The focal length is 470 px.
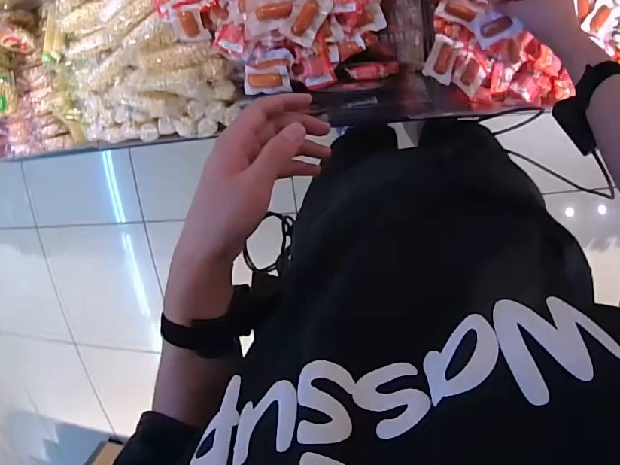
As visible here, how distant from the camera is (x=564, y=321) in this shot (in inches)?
9.13

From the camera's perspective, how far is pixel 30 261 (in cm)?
189.4

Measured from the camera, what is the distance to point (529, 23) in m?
0.47

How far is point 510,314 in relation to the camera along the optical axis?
0.804 feet

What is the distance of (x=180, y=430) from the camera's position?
13.78 inches

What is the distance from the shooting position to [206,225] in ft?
1.08

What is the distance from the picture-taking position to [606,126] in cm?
38.3

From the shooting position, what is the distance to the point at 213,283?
35.3 centimetres

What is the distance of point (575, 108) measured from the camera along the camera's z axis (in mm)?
435
